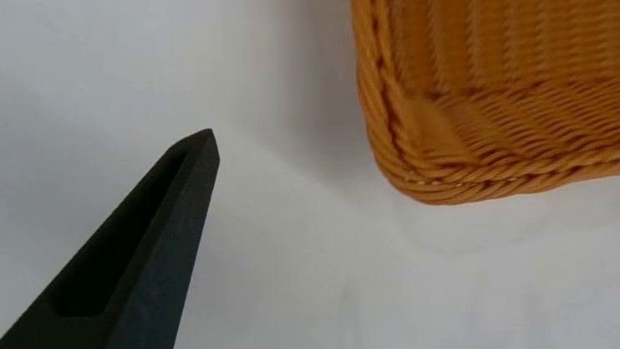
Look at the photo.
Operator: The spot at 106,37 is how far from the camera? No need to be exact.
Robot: 265 millimeters
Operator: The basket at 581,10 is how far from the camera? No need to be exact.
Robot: 301 millimeters
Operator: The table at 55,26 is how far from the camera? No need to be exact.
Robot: 261 millimeters
